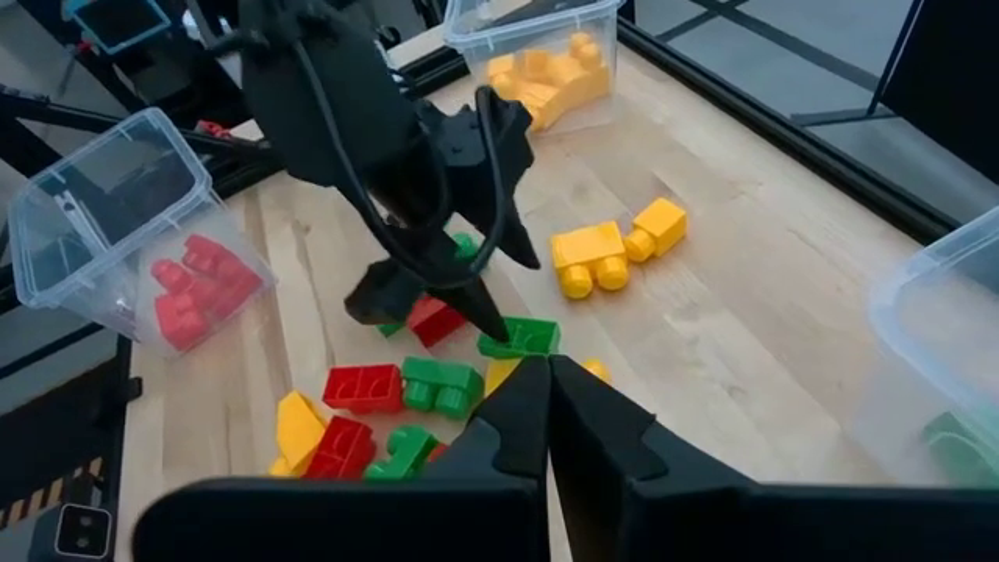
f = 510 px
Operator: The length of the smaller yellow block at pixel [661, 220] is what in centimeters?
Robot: about 6.3 centimeters
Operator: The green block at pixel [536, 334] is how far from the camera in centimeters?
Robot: about 41.2 centimeters
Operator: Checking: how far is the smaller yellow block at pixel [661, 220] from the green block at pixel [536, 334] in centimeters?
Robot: about 15.4 centimeters
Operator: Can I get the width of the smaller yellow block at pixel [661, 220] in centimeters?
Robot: about 4.1 centimeters
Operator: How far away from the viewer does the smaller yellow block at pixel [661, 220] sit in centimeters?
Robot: about 44.9 centimeters
